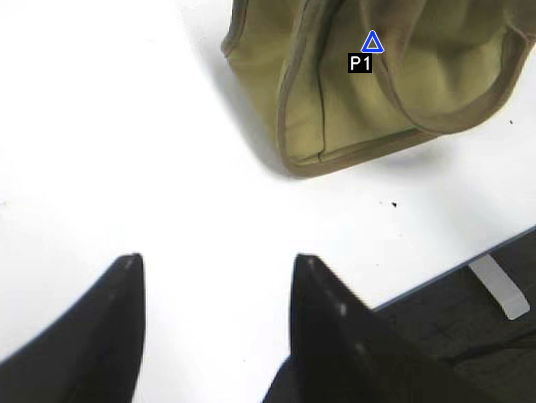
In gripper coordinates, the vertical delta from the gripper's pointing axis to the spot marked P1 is 3 centimeters up.
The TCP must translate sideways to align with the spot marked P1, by 10 centimeters to the right.
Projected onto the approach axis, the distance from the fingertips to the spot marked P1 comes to 22 centimeters.
